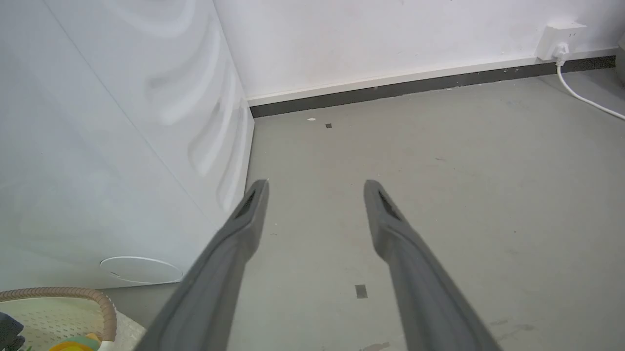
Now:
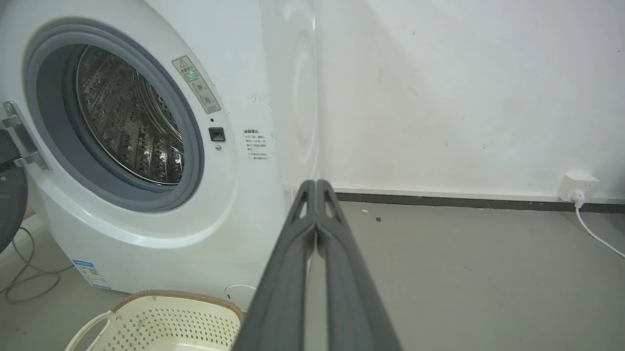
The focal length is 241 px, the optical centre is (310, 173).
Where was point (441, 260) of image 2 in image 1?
[409, 157]
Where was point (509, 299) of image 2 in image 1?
[495, 186]
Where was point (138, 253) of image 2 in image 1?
out of view
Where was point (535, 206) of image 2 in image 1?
[510, 74]
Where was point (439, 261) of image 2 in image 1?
[407, 159]
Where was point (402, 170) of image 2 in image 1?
[348, 53]
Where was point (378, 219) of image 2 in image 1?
[328, 126]
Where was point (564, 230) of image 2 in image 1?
[544, 96]
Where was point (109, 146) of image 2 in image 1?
out of view
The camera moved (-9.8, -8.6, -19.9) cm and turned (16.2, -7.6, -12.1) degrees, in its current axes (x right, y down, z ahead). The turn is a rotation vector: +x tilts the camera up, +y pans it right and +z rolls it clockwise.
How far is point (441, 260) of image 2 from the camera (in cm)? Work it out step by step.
Match in image 1: (409, 157)
Lens distortion: small
Corrected for the turn = (409, 157) rotated by (-16.2, 7.6, 12.1) degrees = (447, 254)
Disparity in x = 447 - 441 = 6 px, too small to triangulate
Estimated depth ≈ 71.9 cm
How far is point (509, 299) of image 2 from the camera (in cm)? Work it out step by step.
Match in image 1: (495, 186)
Lens distortion: too large to triangulate
Estimated depth ≈ 59.5 cm
